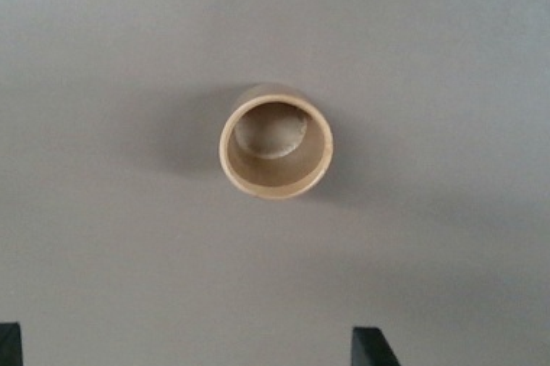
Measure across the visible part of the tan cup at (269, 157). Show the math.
Physical span ≈ 8.3 cm
Edge pixels: (251, 195), (302, 94)
Span in the image = √((302 - 251)² + (195 - 94)²) = 113 px
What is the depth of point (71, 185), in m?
0.557
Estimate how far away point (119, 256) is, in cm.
56.8
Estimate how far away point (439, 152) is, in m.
0.533
